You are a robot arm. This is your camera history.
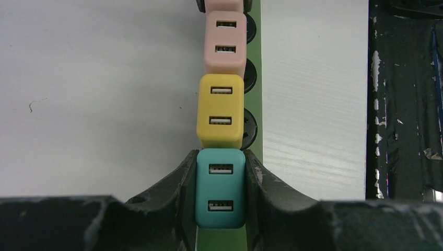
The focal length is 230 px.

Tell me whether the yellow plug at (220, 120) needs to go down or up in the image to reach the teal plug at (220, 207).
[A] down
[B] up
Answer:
[A]
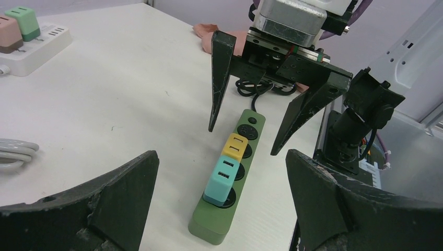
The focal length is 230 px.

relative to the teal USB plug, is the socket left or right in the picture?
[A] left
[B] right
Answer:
[A]
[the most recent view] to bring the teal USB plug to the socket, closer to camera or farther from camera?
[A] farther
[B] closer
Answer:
[A]
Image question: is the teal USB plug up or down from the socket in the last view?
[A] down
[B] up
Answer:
[A]
